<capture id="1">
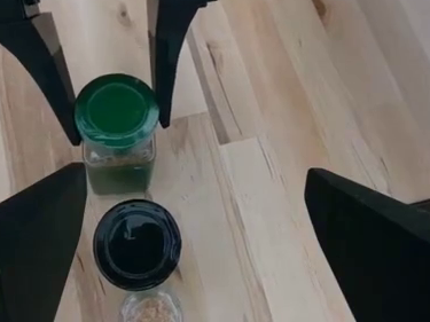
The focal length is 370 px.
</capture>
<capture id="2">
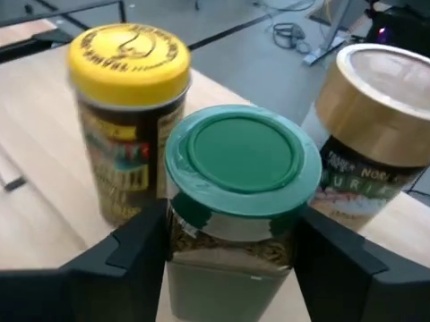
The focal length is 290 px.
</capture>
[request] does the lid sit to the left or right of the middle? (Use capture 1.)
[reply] left
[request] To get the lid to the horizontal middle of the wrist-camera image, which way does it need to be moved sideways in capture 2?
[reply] right
